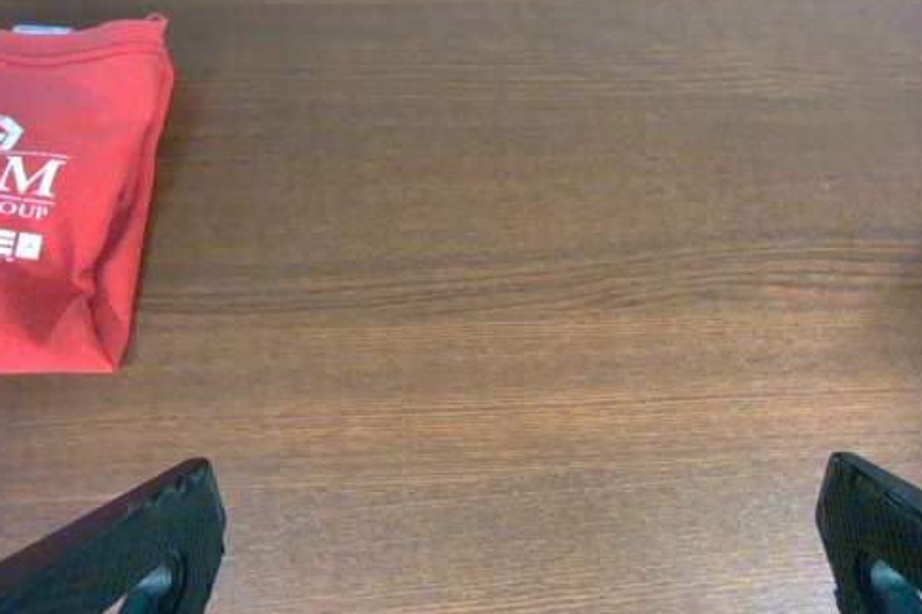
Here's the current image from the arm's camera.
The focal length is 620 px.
Which side of the fingers is the red cloth at pixel <39, 105> on, and how far over in inches?

I'd say 12.0 inches to the left.

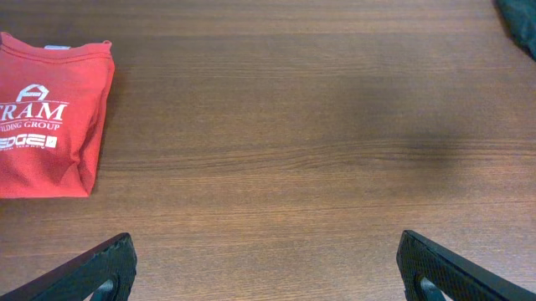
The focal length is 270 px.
Which side of the fingers is the red cloth at pixel <54, 80> on, and how far over in inches?

I'd say 12.1 inches to the left.

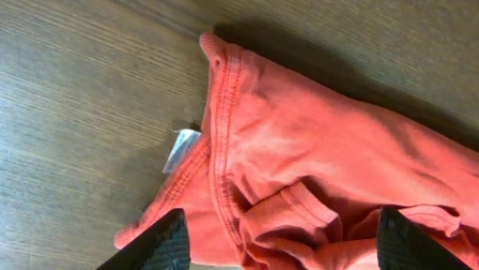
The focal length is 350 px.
Which side of the fingers is the red cloth at pixel <304, 156> on, and how far over in inches?

I'd say 0.5 inches to the right.

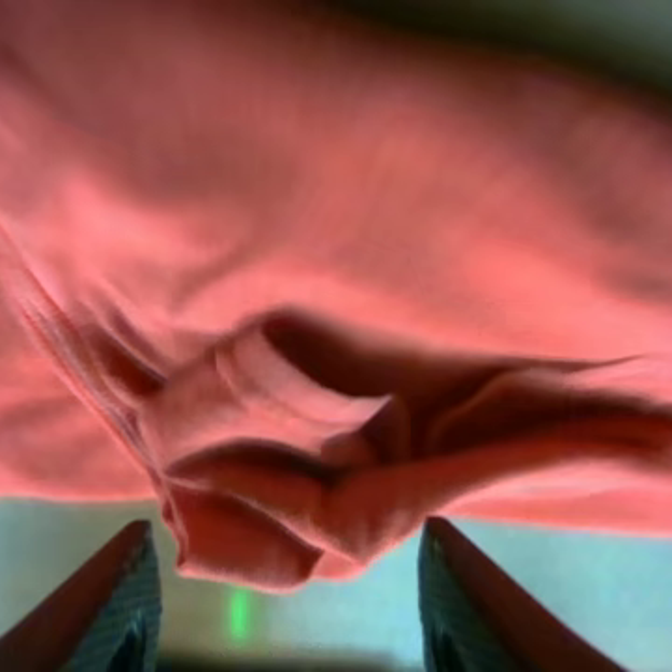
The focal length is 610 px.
Which side of the fingers is the red cloth at pixel <385, 282> on, and how far over in inches?

I'd say 0.8 inches to the right.

